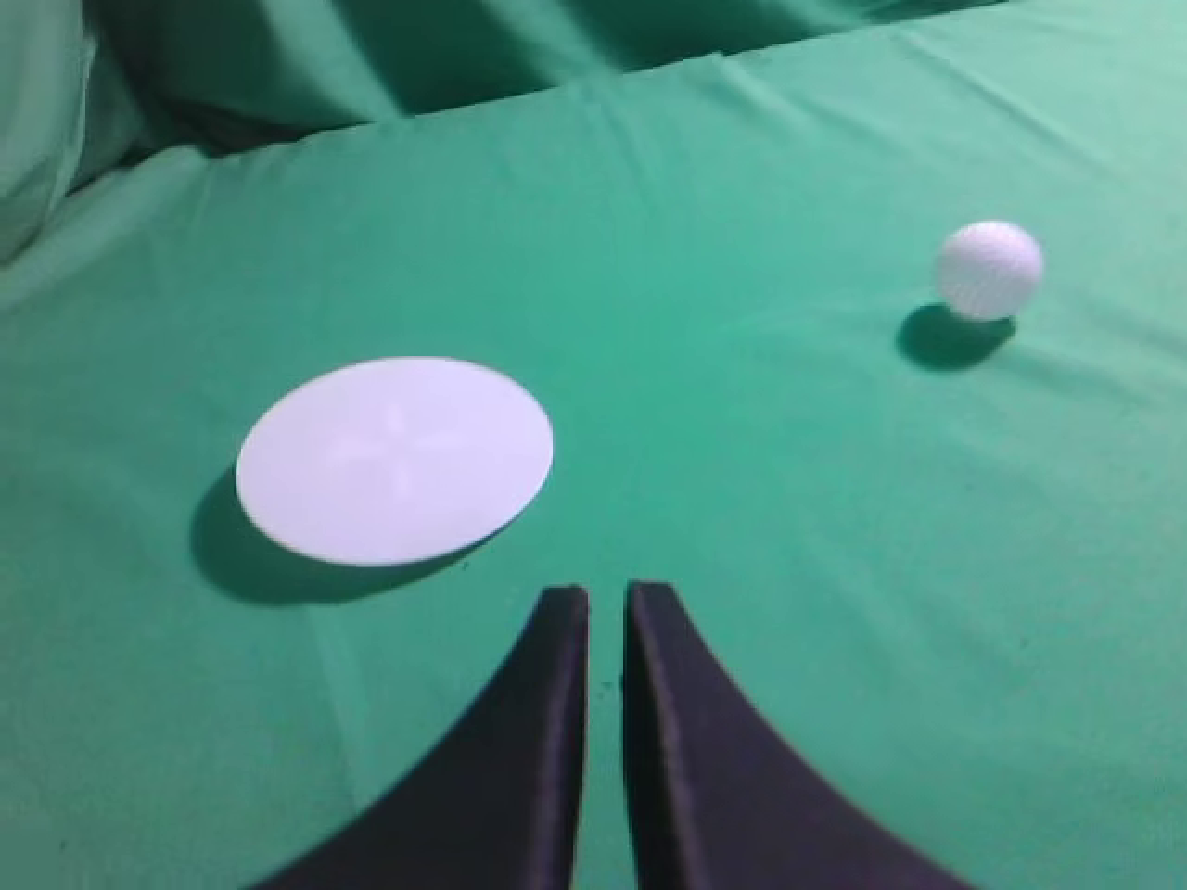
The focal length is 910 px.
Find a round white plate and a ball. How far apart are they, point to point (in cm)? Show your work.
Round white plate: pixel (394, 462), depth ≈ 34.6 cm
Ball: pixel (991, 264), depth ≈ 35.5 cm
Offset in the image plane ≈ 24.1 cm
Depth offset = 35.5 - 34.6 = 0.9 cm
Straight-line distance = sqrt(offset in the image plane^2 + depth offset^2) = sqrt(24.1^2 + 0.9^2) = 24.1 cm
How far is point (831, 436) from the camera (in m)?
0.34
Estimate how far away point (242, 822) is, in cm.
24.8
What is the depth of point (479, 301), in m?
0.45
